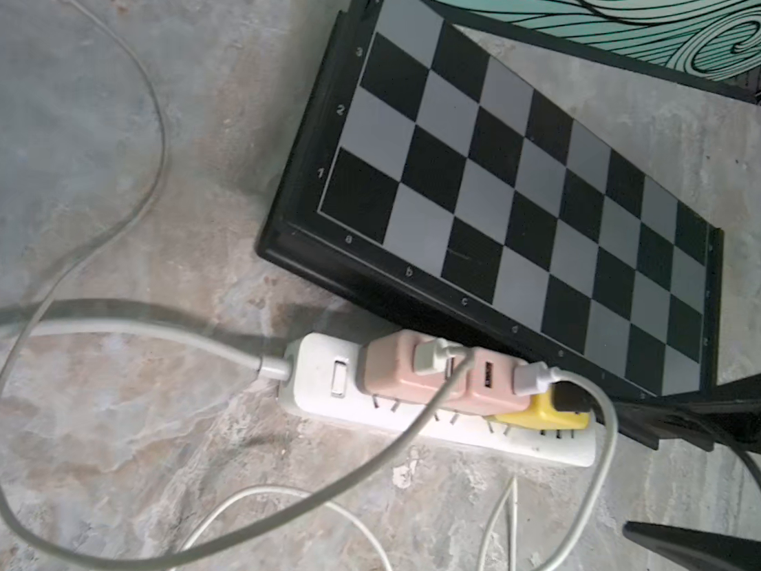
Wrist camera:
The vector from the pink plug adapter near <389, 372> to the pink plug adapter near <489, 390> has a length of 53mm.
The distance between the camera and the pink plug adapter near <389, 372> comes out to 229mm.
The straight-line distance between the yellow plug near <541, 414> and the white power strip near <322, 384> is 121mm.
